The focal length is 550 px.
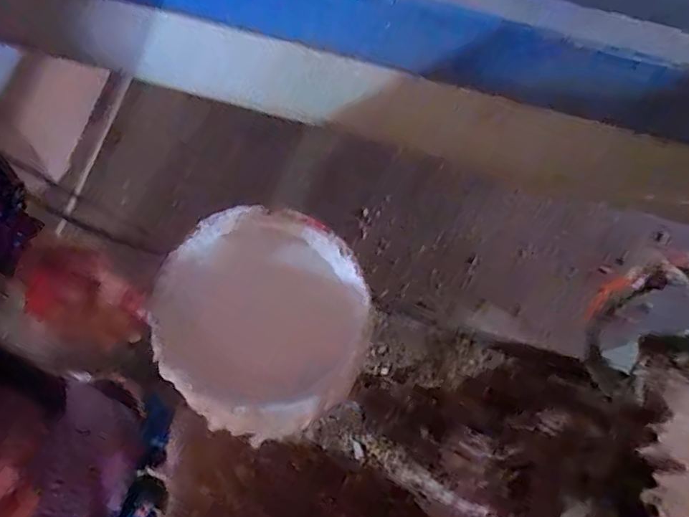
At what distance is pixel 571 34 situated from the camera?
0.340 meters

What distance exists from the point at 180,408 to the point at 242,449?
9.4 centimetres

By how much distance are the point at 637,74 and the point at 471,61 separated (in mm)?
97

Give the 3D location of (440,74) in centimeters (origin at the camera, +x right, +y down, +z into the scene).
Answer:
(6.6, -12.9, 39.2)

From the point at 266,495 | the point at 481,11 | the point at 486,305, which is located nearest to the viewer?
the point at 481,11

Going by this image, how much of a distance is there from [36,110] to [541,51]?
115.3 cm

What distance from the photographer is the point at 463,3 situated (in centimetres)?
33.9

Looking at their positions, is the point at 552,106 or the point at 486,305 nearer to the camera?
the point at 552,106

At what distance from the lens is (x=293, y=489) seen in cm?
64.3

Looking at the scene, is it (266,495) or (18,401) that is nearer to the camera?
(18,401)

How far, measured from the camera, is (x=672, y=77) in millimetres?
355

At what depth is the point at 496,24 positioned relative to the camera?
0.340 m

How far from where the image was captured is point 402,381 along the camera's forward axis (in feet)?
2.274

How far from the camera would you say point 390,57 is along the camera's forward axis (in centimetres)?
38.3

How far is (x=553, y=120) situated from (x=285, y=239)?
0.238 m

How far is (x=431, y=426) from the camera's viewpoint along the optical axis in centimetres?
65.4

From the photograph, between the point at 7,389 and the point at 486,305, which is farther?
the point at 486,305

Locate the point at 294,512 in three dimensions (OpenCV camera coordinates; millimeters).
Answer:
(-60, 293, 630)

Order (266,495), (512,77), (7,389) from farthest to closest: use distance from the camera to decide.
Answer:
(266,495), (7,389), (512,77)

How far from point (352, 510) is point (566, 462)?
233 millimetres

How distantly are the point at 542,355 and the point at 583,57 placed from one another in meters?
0.386

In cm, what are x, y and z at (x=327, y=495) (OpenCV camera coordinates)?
(-2.2, 27.5, 63.9)

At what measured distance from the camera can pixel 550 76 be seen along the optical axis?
37.2 centimetres
